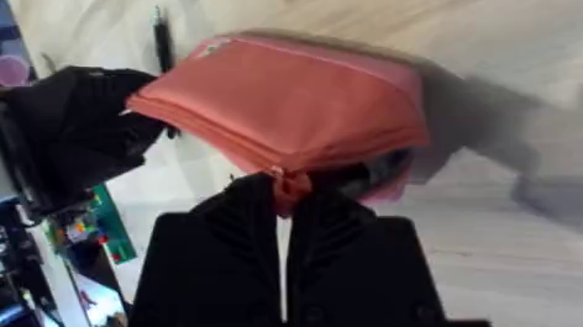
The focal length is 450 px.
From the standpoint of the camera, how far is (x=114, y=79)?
335mm

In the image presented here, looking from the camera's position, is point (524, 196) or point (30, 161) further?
point (30, 161)

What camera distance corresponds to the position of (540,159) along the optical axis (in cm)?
22.1

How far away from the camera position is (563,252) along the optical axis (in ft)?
0.749

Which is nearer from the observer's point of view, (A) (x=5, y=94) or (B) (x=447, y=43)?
(B) (x=447, y=43)

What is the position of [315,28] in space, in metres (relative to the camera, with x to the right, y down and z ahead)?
(0.016, -0.090, 0.300)

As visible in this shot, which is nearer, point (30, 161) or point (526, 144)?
point (526, 144)

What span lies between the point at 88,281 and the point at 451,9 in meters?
1.649

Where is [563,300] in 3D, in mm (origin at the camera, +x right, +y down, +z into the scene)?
(140, 71, 237)

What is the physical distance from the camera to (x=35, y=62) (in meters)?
0.884

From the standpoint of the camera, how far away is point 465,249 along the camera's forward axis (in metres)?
0.273

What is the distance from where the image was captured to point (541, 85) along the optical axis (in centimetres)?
20.9

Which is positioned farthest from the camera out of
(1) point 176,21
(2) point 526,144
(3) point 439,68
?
(1) point 176,21

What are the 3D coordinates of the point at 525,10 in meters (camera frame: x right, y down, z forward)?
(0.105, -0.069, 0.203)

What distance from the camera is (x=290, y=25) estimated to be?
31.7cm

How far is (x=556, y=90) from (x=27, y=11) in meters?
0.886

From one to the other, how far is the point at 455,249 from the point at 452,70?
11.0 cm

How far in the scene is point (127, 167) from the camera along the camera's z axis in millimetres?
350

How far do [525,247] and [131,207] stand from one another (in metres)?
0.624

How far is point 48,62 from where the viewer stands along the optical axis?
812 mm

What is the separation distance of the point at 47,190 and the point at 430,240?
275mm

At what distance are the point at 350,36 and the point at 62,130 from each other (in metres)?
0.221

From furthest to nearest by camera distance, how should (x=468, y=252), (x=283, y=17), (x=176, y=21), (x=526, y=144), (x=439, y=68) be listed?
1. (x=176, y=21)
2. (x=283, y=17)
3. (x=468, y=252)
4. (x=439, y=68)
5. (x=526, y=144)
